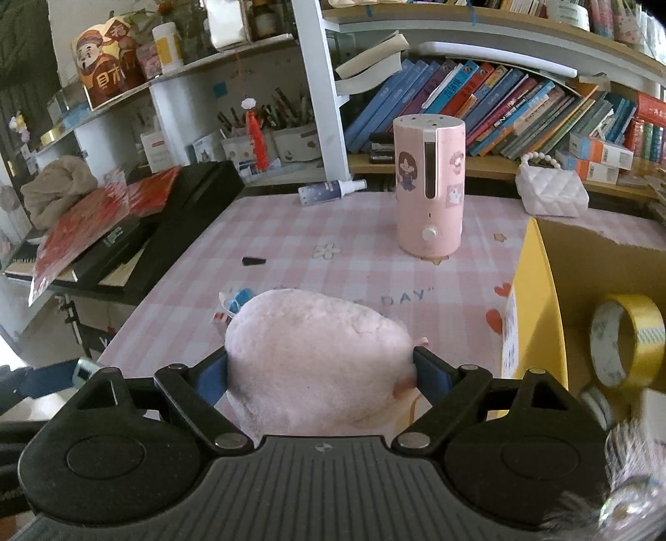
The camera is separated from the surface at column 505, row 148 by 50.0 centimetres.
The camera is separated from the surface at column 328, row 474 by 4.8 centimetres.
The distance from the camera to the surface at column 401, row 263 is 37.7 centimetres.
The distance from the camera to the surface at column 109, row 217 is 55.6 centimetres.
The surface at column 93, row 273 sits 43.2 centimetres from the camera.
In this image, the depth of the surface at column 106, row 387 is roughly 7.0 centimetres.
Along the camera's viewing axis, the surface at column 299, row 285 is 37.7 centimetres out.
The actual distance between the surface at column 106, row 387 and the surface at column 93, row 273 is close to 49.2 centimetres.
